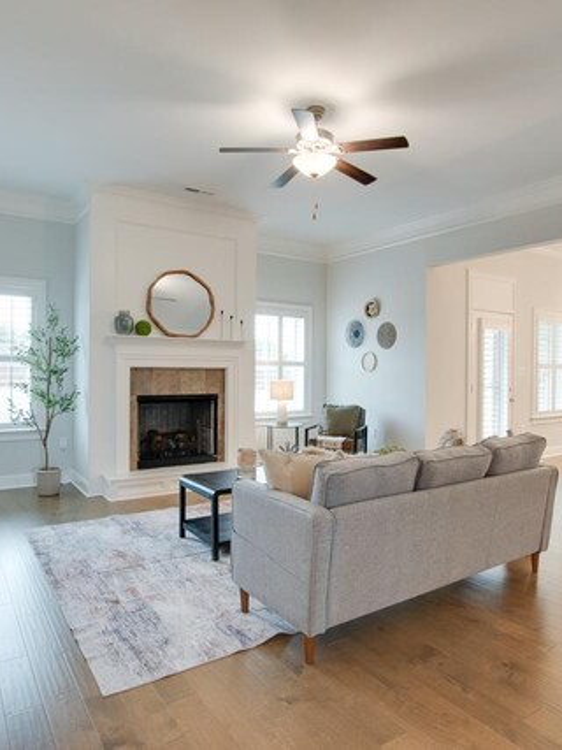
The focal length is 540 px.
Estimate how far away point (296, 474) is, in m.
2.811
